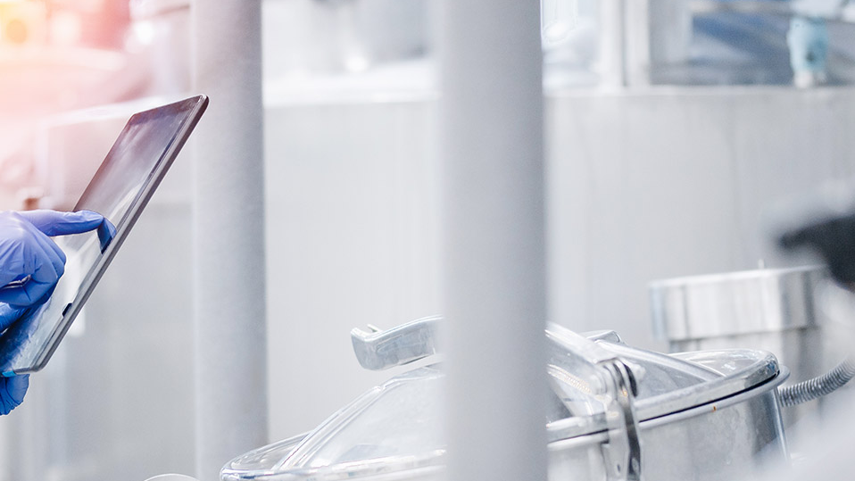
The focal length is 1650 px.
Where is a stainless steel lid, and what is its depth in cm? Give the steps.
Pixel: (418, 403)
Endpoints: (225, 468), (773, 356)
Span in pixels = sqrt((773 - 225)^2 + (468 - 356)^2) = 559 px
Actual span ≈ 38.5 cm
Distance from the camera = focal length * actual span / span in pixels = 1650 * 38.5 / 559 = 113.6 cm
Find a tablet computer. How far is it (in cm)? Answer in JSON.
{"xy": [99, 246], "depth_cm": 114.9}
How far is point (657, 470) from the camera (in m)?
1.095
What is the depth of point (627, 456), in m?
1.057
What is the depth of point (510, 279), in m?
0.772
